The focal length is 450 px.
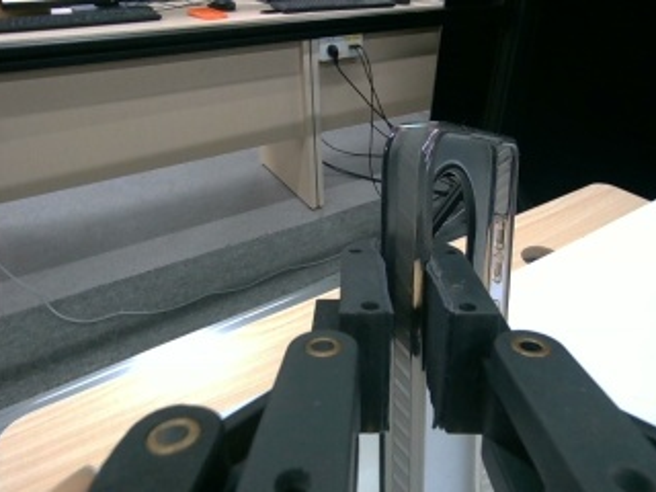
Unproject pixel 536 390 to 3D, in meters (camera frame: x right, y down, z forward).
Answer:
(0.029, 0.020, 0.059)

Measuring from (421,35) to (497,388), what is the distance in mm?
1819

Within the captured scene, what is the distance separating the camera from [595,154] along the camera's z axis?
3.939 ft

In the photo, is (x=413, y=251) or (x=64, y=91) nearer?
(x=413, y=251)

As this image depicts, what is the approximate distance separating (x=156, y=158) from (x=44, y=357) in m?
0.674

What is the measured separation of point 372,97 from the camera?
5.343ft

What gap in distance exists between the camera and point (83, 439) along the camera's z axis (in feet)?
1.158

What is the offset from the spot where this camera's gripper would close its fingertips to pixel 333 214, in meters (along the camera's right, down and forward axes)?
(0.007, -0.139, 1.741)

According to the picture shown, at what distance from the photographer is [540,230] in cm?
56.0

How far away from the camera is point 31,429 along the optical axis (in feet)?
1.193

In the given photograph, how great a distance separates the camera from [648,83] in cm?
101.6

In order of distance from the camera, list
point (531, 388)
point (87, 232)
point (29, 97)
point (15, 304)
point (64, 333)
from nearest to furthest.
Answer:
point (531, 388)
point (29, 97)
point (64, 333)
point (15, 304)
point (87, 232)

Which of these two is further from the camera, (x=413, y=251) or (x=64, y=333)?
(x=64, y=333)

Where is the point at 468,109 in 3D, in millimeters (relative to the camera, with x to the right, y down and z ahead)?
(476, -461, 1469)

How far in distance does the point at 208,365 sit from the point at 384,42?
150.6cm

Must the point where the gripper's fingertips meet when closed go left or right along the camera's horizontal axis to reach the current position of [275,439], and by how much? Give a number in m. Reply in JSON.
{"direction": "left", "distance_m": 0.025}

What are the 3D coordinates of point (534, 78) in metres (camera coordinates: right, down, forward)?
(0.632, -0.512, 1.312)

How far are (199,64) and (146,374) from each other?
4.022ft

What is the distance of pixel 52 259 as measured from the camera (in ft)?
5.524

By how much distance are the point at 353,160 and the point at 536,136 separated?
3.416 feet

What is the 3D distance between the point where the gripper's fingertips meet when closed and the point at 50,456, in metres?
0.353

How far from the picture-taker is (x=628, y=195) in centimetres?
62.2

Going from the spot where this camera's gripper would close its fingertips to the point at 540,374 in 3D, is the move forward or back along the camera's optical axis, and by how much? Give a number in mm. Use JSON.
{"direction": "back", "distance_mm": 50}

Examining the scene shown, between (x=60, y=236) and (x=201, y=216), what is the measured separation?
532mm

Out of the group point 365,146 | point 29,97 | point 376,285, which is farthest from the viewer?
point 365,146

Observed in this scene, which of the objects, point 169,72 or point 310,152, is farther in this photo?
point 310,152

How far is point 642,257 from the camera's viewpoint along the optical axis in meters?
0.472
